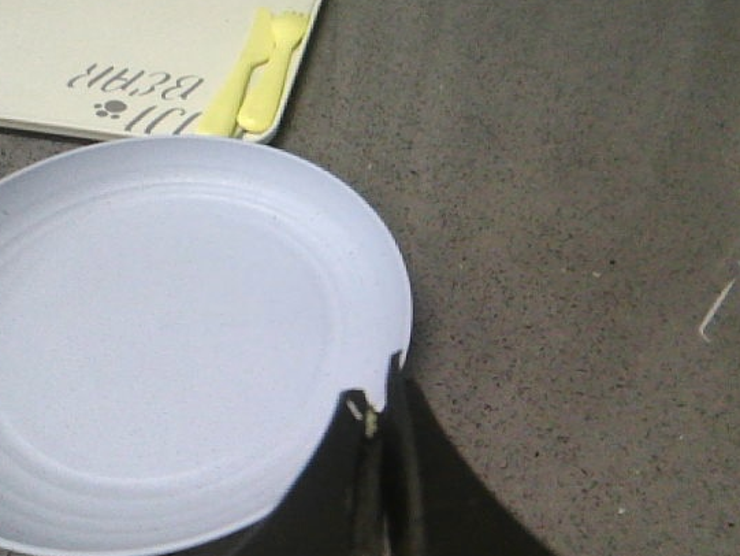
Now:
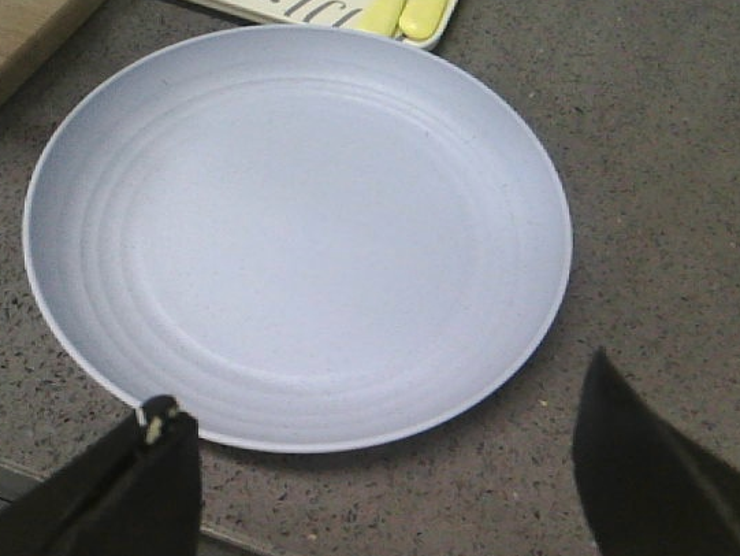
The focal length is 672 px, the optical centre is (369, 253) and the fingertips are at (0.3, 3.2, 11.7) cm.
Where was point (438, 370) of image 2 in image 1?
[305, 440]
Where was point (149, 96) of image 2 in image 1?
out of view
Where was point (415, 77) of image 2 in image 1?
[254, 168]
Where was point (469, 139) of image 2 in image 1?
[314, 216]
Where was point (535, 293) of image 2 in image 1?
[386, 348]
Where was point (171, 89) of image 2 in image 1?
[13, 218]
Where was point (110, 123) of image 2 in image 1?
out of view
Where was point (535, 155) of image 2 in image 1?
[371, 222]
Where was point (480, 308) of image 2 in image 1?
[340, 373]
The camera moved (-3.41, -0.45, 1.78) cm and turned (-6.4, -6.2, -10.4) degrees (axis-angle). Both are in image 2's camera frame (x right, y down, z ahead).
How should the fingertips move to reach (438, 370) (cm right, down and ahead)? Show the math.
Match in image 1: (305, 440)
Lens distortion: small
With the camera's turn undone = (305, 440) rotated by (6.4, 6.2, 10.4) degrees = (353, 353)
Parallax in x = 353 - 438 = -85 px
Pixels from centre = 353 - 369 = -16 px
Depth = (focal length * move right - pixels from centre * move ahead) / parallax = (672 * (-3.41) - (-16) * 1.78) / (-85) = (-2291.52 - (-28.48)) / (-85) = -2263.04 / (-85) = 26.6 cm
Right of the camera = (x - centre x) * depth / focal length = (438 - 369) * 26.6 / 672 = 2.7 cm
Down from the camera = (y - centre y) * depth / focal length = (370 - 253) * 26.6 / 672 = 4.6 cm
Offset = (right, down, depth) - fingertips = (2.7, 4.6, 26.6) - (0.3, 3.2, 11.7) = (2.4, 1.4, 14.9) cm
Between the fingers? no
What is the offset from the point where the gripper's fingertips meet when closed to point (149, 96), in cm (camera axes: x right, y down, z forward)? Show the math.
Match in image 1: out of view, so can't triangulate
Depth ≈ 32.9 cm
Right of the camera = (x - centre x) * depth / focal length = (149 - 369) * 32.9 / 672 = -10.8 cm
Down from the camera = (y - centre y) * depth / focal length = (96 - 253) * 32.9 / 672 = -7.7 cm
Offset = (right, down, depth) - fingertips = (-10.8, -7.7, 32.9) - (0.3, 3.2, 11.7) = (-11.1, -10.9, 21.2) cm
Between the fingers? no
